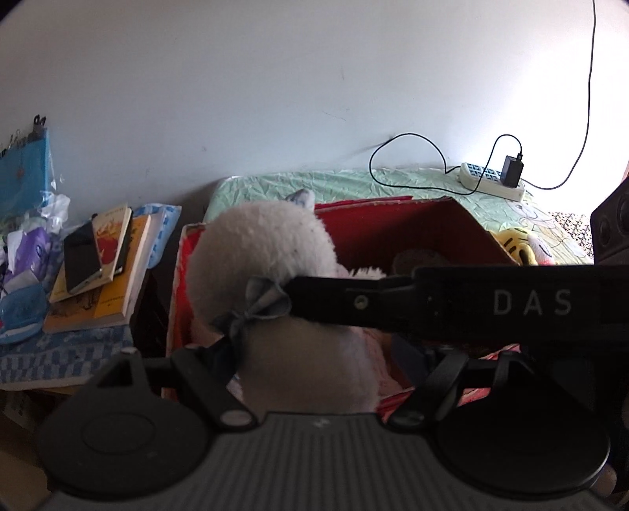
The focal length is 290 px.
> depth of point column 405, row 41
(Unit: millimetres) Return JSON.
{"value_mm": 461}
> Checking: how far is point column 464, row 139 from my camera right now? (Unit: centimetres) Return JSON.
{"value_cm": 63.4}
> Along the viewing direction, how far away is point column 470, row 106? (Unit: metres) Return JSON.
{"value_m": 0.574}
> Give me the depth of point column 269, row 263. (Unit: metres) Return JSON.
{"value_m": 0.102}
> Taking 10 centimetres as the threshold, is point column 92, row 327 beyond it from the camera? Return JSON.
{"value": true}
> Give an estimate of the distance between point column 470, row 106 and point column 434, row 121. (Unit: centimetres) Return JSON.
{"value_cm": 11.0}
